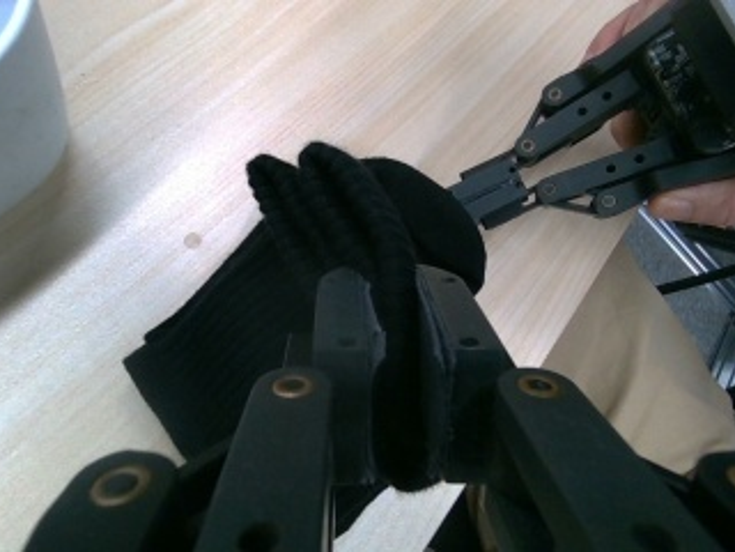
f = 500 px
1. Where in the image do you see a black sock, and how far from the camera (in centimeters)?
(336,231), 13.0 centimeters
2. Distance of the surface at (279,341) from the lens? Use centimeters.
15.5
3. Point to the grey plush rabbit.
can't see any grey plush rabbit
